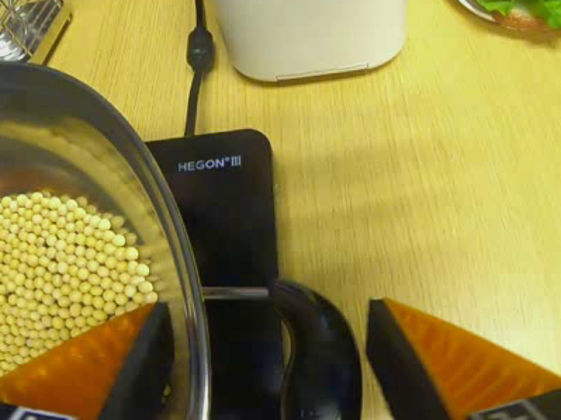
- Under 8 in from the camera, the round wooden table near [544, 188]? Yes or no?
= No
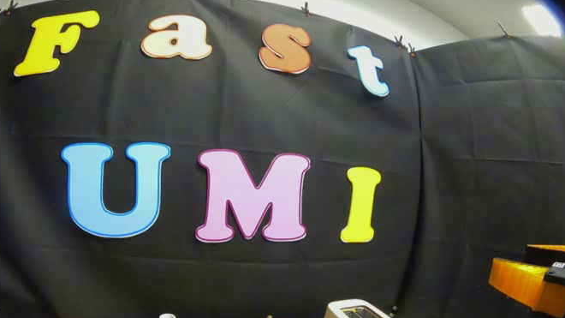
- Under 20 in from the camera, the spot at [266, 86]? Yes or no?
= No
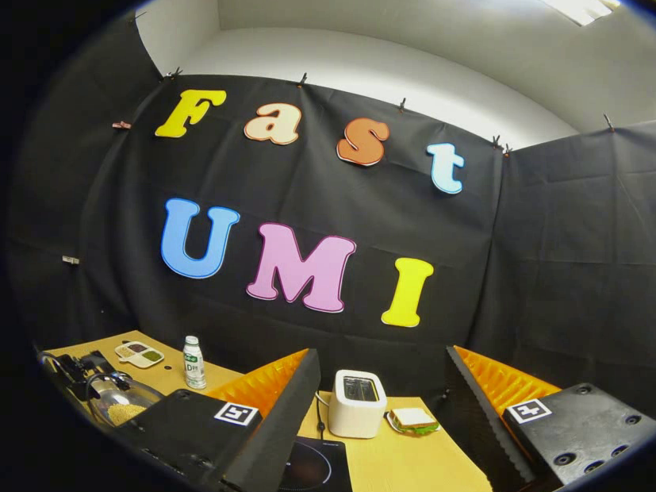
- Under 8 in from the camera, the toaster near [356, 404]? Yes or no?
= No
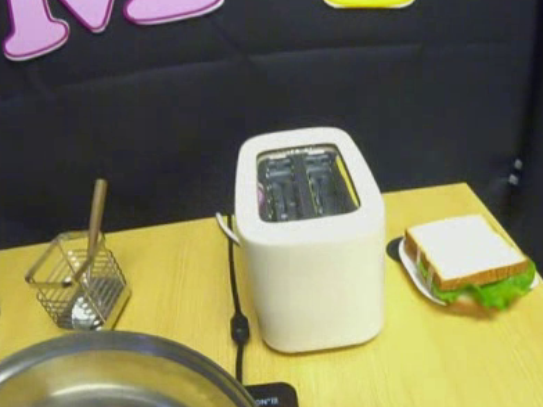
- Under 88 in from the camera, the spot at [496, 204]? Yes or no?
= Yes
